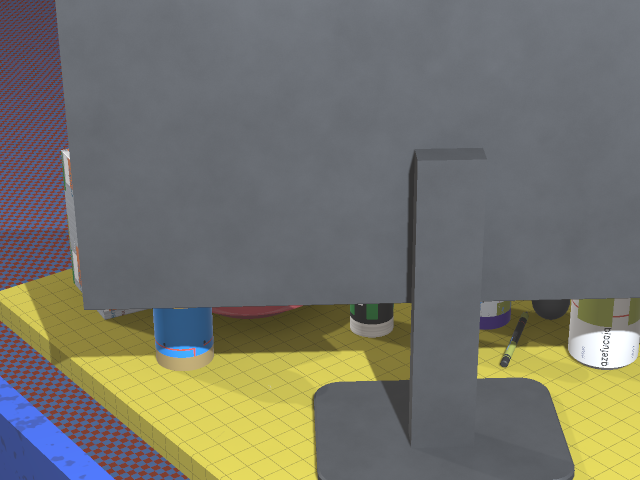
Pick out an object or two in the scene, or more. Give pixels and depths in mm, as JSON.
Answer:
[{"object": "pen", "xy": [514, 340], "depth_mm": 1383}]

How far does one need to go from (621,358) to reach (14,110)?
3.550m

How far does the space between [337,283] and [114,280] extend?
7.35 inches

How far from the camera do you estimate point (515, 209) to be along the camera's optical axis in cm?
114.4

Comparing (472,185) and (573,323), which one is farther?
(573,323)

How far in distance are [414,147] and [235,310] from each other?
0.402m

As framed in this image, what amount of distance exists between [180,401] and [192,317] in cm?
8.2

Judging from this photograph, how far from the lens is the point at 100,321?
1.442 m

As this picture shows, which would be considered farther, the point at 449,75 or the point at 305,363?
the point at 305,363

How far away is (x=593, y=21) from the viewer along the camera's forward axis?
107.7 cm

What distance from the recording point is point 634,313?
1.319 meters

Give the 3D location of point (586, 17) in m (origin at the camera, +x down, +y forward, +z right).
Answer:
(-0.172, 1.075, 0.206)

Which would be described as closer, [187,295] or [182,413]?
[187,295]

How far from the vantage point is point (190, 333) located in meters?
1.334

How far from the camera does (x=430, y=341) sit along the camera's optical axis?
1164 mm

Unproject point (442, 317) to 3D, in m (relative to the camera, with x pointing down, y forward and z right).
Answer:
(0.064, 1.155, 0.102)

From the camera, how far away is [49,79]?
4875 millimetres

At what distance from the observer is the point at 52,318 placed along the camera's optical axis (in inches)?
57.05
